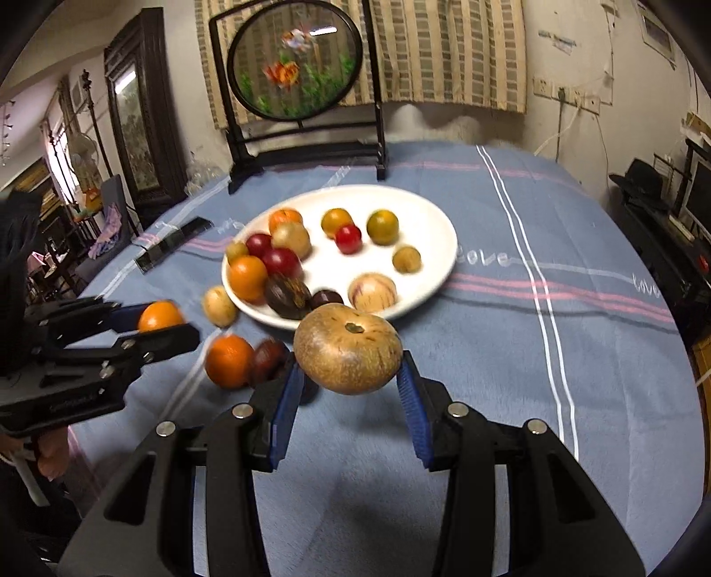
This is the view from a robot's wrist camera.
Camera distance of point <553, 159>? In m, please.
It's 0.807 m away.
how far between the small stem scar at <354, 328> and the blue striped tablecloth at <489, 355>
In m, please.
Around 0.141 m, point to point.
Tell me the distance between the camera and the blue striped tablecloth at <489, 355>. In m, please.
It's 0.191 m away.
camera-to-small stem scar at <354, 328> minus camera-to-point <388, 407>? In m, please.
-0.069 m.
